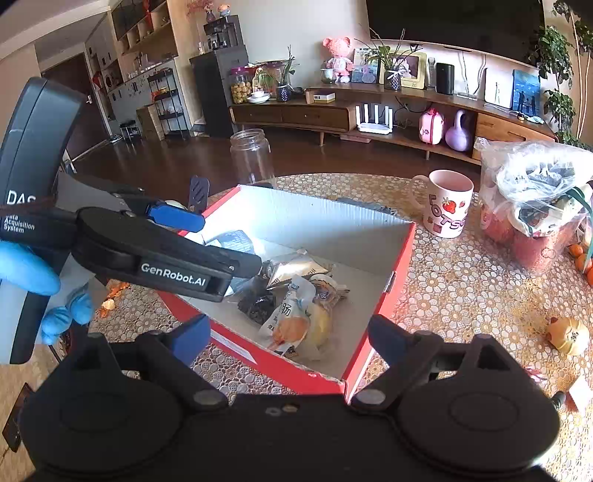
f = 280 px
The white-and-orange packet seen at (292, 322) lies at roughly 29.2 cm from the camera.
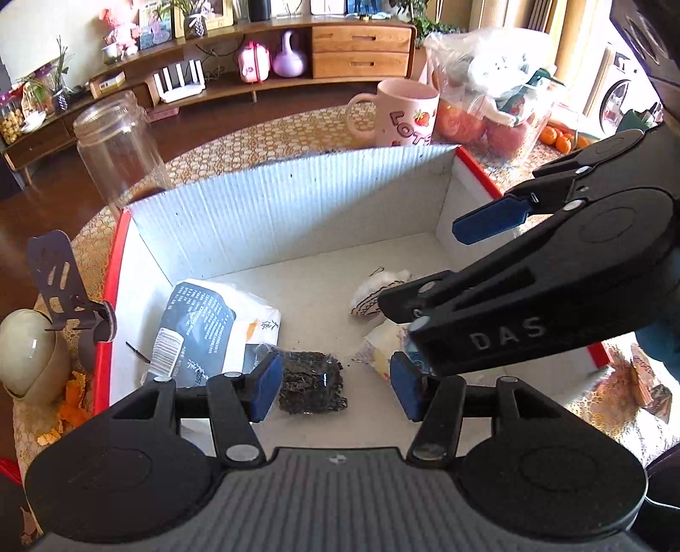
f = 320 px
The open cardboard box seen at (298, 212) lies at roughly 25.4 cm from the camera.
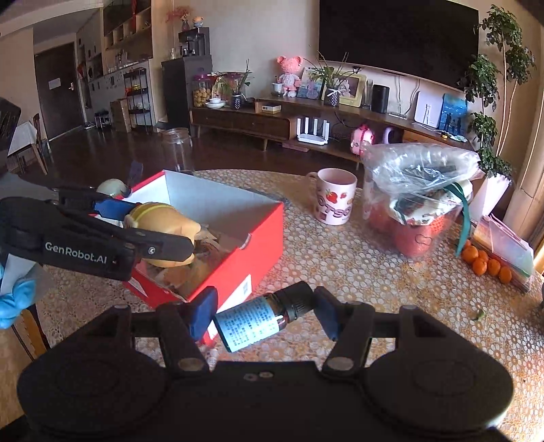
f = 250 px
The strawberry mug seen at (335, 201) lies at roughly 46.9 cm from the camera.
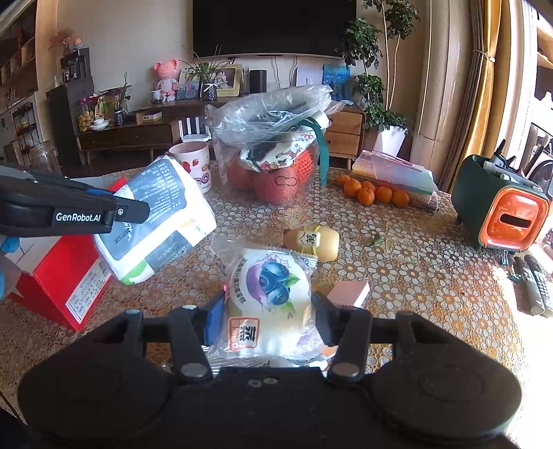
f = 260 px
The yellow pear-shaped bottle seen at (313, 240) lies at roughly 31.8 cm from the camera.
